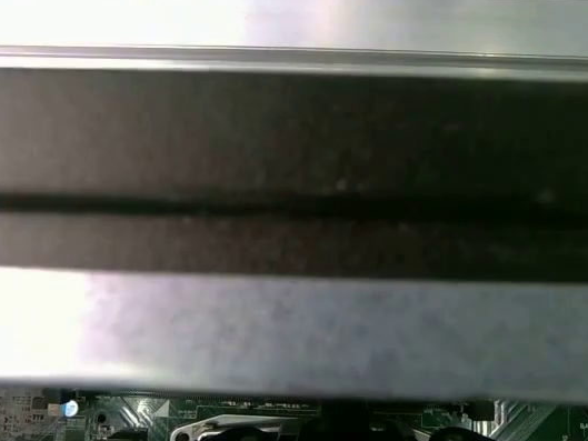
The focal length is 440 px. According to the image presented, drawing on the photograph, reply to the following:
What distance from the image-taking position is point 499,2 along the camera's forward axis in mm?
205

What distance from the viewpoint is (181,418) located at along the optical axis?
0.17 m

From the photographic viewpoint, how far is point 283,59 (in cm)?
20.7

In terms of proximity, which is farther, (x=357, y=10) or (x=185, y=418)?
(x=357, y=10)

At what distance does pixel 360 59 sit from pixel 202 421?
0.560 feet

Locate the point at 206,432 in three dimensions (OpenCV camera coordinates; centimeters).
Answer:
(-3.3, 8.0, 16.7)

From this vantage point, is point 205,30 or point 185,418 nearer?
point 185,418

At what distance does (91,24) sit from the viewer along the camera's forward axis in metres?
0.21

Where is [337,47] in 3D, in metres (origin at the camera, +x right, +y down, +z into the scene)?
(0.020, -0.081, 0.206)

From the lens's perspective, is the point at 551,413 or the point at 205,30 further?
the point at 205,30

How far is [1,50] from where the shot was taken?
8.38 inches

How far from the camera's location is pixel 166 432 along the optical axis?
16.9 cm

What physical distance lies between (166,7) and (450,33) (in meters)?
0.14

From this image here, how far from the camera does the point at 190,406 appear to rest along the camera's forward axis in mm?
169

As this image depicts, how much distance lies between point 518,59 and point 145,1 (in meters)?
0.18

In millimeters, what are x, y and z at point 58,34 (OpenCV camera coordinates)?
(-111, -88, 212)

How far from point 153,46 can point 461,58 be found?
0.14 meters

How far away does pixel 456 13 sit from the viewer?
0.20 m

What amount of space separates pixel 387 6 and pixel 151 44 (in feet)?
0.37

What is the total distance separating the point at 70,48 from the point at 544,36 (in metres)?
0.22

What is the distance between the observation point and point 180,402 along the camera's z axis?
170 millimetres
